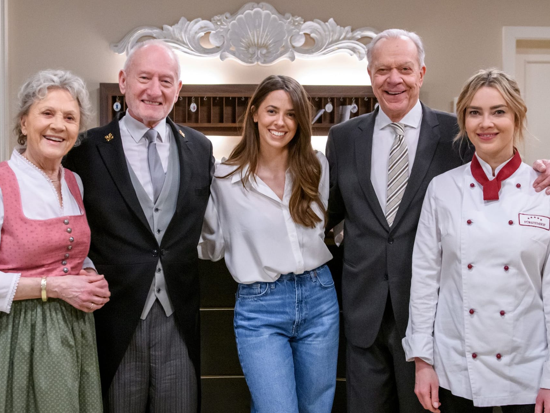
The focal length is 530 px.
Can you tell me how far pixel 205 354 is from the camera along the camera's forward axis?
2288mm

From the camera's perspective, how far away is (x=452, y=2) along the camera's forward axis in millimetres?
4693

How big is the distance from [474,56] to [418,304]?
3685mm

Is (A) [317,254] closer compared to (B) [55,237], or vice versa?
(B) [55,237]

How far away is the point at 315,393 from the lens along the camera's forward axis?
6.06 feet

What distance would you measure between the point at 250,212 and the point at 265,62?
123 inches

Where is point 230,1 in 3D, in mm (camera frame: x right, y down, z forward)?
(-387, -1798, 4665)

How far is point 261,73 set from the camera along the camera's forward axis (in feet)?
15.6

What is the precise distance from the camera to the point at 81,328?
166 centimetres

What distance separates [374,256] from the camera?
1834mm

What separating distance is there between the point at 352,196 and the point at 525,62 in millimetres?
3739

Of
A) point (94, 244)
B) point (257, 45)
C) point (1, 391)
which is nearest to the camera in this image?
point (1, 391)

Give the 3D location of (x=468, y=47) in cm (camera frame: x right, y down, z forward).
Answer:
(171, -140, 471)

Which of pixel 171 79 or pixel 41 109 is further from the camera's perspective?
pixel 171 79

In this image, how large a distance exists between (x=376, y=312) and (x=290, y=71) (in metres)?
3.31

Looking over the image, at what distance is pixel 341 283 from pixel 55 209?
1.05m

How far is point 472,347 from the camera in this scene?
156 cm

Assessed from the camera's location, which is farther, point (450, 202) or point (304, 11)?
point (304, 11)

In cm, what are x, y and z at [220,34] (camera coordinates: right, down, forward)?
(-48, -150, 465)

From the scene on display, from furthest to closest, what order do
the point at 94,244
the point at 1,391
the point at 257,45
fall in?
the point at 257,45
the point at 94,244
the point at 1,391

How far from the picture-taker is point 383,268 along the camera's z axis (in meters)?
1.83

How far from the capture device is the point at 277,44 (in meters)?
4.65

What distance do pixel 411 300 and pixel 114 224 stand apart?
1006 millimetres
